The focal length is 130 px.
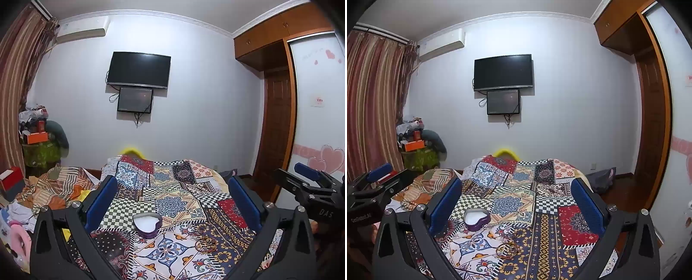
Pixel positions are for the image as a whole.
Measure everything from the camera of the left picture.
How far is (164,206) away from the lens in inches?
18.78

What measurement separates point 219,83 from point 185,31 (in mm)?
949

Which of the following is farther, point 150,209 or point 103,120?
point 103,120

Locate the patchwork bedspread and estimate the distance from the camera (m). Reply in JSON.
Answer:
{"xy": [172, 200], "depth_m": 0.518}

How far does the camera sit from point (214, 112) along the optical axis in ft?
5.805

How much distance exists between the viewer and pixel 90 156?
146.0 centimetres

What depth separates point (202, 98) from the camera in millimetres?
1692

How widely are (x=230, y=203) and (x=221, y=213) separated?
0.300 ft

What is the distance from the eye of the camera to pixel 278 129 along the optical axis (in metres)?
1.568

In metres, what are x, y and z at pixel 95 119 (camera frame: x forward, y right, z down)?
(1.410, -0.943, -0.238)

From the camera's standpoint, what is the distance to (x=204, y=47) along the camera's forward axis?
61.72 inches

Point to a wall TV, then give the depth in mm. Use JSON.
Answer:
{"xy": [139, 70], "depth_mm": 1376}

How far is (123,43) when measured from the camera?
4.290 feet

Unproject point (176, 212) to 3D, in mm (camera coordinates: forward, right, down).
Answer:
(445, 13, 279)

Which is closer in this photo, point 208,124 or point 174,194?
point 174,194

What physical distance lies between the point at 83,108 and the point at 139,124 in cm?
76.6

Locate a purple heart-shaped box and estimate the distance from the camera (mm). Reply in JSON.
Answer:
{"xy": [147, 224], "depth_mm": 361}

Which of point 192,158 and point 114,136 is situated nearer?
point 114,136

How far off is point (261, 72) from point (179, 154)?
6.989ft

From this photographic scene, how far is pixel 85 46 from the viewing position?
1168 mm
